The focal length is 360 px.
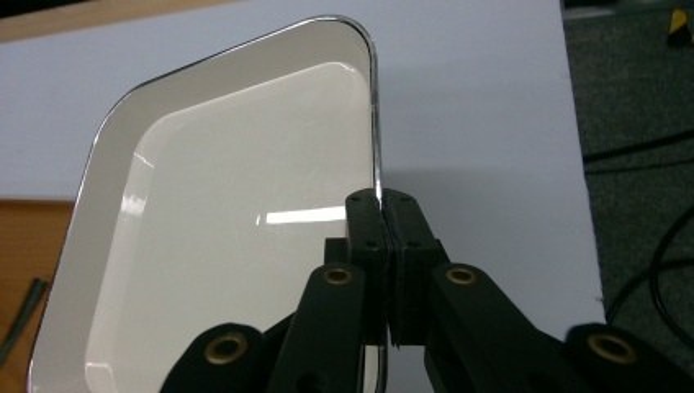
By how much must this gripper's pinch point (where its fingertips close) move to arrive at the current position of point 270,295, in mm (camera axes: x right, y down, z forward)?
(-41, 36, 41)

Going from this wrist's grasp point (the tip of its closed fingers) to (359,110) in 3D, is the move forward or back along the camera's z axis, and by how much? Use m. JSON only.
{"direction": "forward", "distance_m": 0.057}

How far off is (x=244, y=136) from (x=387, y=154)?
0.08 metres

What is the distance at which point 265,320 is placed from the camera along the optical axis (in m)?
0.15

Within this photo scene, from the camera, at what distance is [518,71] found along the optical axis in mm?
210

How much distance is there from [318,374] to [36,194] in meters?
0.34

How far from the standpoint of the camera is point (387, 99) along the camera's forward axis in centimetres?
22.8

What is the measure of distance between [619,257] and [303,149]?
781 millimetres

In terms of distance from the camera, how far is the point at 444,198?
185 millimetres

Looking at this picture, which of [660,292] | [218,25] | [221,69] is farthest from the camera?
[660,292]

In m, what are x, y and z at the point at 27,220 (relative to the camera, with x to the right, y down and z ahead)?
(-0.240, 0.018, 0.265)

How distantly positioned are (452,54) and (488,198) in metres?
0.11

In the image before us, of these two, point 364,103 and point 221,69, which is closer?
point 364,103

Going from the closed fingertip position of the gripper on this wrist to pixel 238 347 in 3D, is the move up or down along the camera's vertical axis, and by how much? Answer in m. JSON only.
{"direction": "down", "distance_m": 0.017}

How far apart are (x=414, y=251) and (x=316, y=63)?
0.466 feet

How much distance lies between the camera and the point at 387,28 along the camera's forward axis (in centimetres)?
25.9

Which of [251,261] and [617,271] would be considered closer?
[251,261]

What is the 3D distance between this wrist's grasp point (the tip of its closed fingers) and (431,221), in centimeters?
7.7

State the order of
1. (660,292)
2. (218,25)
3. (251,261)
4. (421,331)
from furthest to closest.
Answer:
(660,292) → (218,25) → (251,261) → (421,331)

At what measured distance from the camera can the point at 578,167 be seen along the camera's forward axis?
0.572 feet

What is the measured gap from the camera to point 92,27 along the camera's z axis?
43.2cm

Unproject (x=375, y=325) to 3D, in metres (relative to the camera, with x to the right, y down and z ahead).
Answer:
(0.007, 0.029, 0.080)

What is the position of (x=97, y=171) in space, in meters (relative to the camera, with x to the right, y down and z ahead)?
(-0.146, -0.015, 0.207)

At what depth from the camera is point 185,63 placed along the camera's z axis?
31.0 cm

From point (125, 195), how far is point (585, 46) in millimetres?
1116

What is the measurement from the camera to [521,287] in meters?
0.16

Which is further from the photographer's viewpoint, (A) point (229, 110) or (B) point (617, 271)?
(B) point (617, 271)
